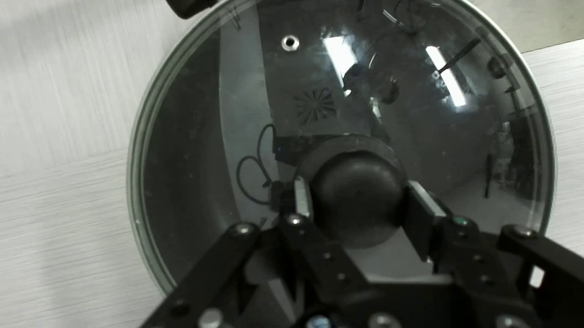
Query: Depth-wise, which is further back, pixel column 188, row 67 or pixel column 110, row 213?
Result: pixel column 110, row 213
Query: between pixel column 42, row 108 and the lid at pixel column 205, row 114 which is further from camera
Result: pixel column 42, row 108
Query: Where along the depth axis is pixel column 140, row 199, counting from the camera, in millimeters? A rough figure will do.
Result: 218
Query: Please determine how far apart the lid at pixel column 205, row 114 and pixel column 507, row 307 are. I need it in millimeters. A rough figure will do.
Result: 187
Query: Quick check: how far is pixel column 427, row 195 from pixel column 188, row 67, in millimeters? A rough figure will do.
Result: 160
